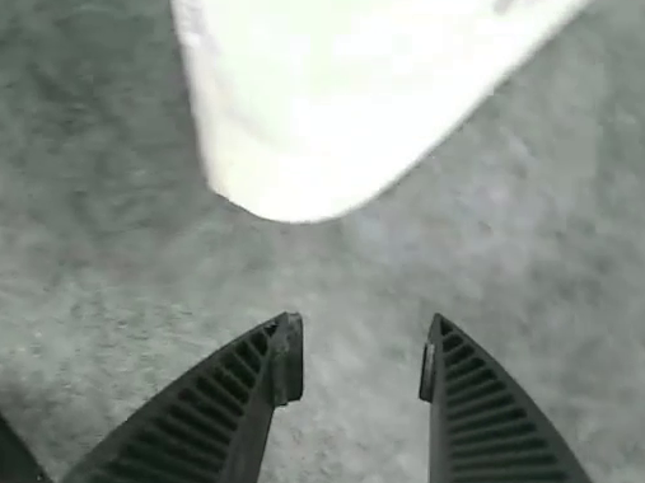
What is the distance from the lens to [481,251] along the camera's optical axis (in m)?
0.18

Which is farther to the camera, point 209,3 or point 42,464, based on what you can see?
point 42,464

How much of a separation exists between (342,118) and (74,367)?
0.12 meters

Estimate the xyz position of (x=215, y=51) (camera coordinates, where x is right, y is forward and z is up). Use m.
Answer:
(-0.031, 0.165, 0.054)

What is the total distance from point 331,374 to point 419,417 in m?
0.04

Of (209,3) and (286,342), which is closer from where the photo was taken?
(286,342)

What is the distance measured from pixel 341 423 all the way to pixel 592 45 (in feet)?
0.48

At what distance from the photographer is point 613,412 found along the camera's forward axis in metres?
0.20

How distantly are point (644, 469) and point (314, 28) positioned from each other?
19.6 centimetres

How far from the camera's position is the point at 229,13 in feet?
0.53

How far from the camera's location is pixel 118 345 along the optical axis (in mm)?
194

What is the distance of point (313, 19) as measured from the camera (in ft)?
0.53

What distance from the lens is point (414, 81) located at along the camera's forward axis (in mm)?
168

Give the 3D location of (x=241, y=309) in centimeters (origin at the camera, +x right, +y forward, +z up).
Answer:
(-2.7, 19.0, -2.2)

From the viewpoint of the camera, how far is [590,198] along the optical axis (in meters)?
0.18

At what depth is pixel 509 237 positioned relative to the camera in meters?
0.18

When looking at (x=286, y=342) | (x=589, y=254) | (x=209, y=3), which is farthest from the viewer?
(x=589, y=254)

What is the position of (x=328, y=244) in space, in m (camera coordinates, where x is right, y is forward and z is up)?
(0.002, 0.183, -0.001)

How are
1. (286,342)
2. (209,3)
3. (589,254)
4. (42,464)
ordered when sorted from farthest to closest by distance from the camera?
(42,464) > (589,254) > (209,3) > (286,342)

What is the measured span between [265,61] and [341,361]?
3.96 inches

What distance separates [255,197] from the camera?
0.584 ft

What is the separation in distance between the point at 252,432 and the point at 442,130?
10.8cm

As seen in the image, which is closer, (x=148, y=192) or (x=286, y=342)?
(x=286, y=342)
